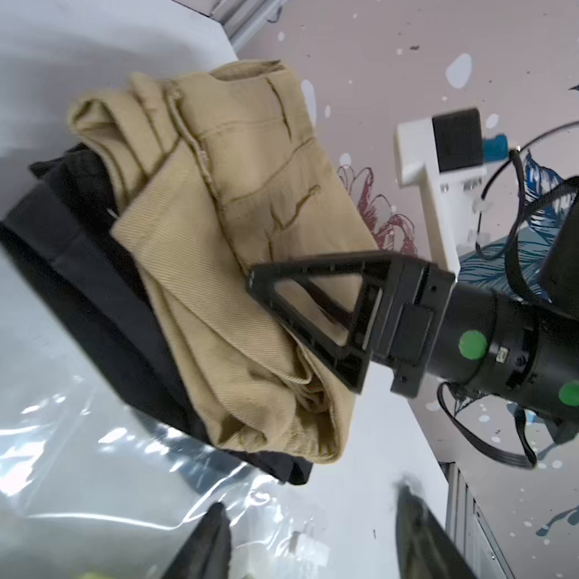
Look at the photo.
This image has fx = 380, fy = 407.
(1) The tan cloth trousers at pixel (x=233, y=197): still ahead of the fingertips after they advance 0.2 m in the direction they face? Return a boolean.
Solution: False
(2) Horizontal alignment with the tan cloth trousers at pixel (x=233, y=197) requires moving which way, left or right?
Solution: Looks like left.
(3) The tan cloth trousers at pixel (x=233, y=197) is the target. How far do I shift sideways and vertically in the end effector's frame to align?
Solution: Shift 0.050 m to the left and 0.036 m up.
